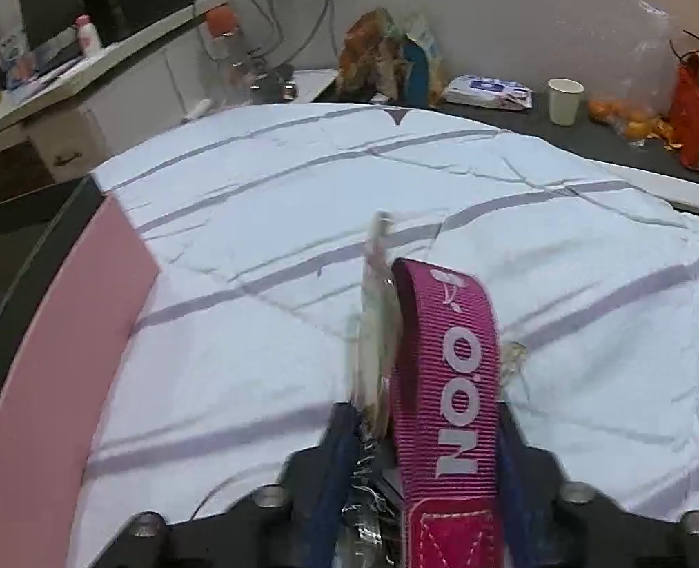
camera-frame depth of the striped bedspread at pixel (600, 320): 12.1 centimetres
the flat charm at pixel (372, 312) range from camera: 11.4 centimetres
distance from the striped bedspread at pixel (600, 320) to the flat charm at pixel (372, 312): 7.6 centimetres
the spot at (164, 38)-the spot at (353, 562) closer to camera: The spot at (353, 562)
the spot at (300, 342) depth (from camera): 14.3 centimetres
